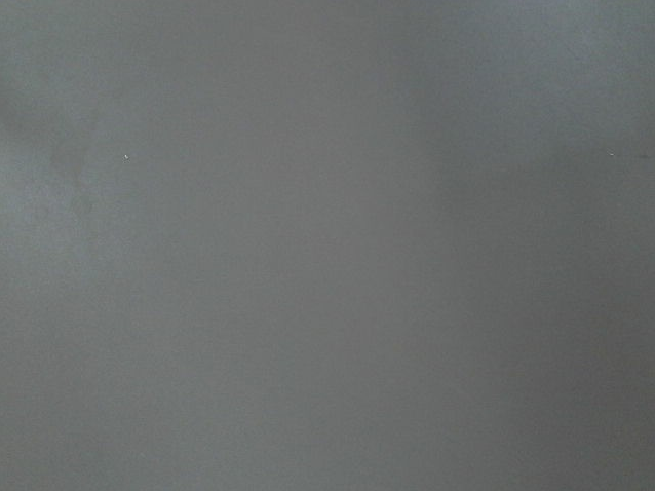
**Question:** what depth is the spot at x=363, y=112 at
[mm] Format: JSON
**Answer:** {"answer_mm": 390}

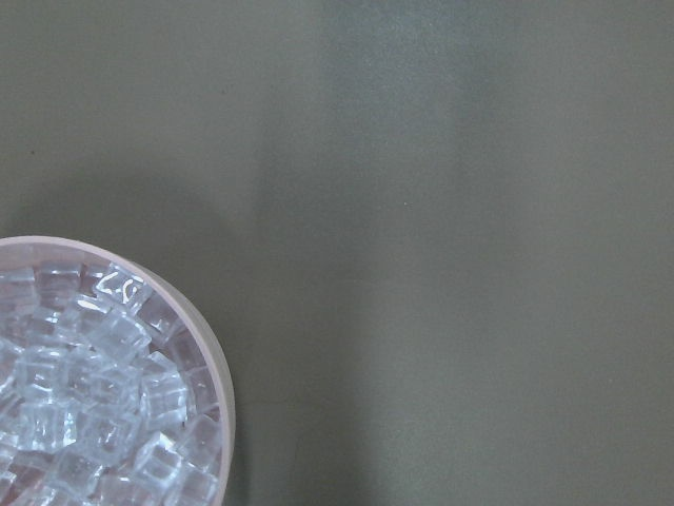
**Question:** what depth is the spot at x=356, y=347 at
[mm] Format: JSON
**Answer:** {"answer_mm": 327}

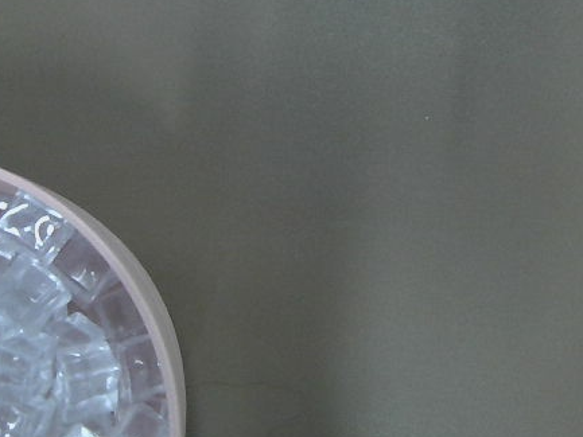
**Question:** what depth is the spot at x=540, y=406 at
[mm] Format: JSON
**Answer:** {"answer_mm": 299}

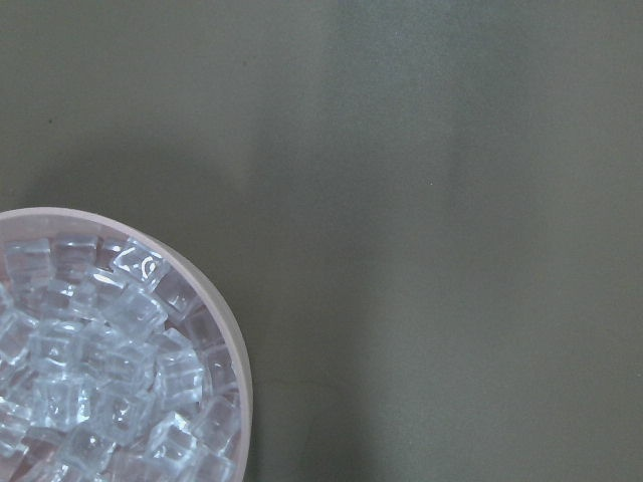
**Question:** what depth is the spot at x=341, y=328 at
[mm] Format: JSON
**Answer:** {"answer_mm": 306}

